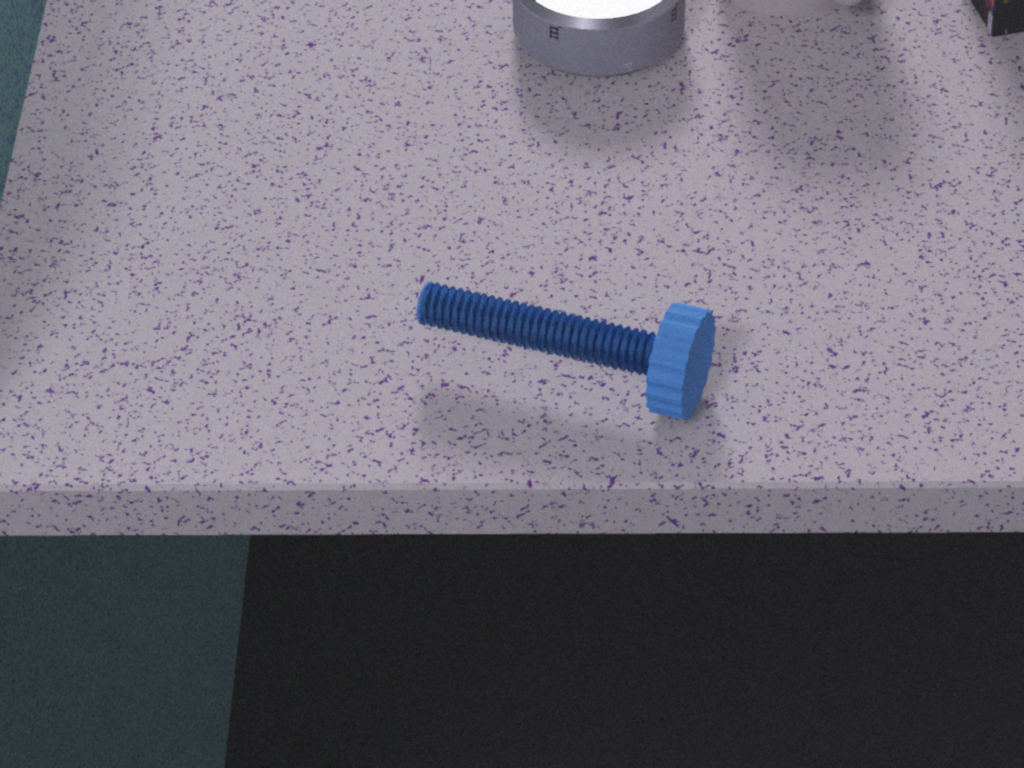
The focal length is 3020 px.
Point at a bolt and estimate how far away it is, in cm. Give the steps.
Position in the image: (590, 341)
Edges: (418, 303), (709, 367)
Size in the image = √((709 − 418)² + (367 − 303)²) = 298 px
Actual size ≈ 12.9 cm
Depth = focal length × actual size / size in the image = 3020 × 12.9 / 298 = 130.7 cm
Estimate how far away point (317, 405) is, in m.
1.30
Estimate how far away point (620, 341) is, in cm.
127.9
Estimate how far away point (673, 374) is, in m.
1.26
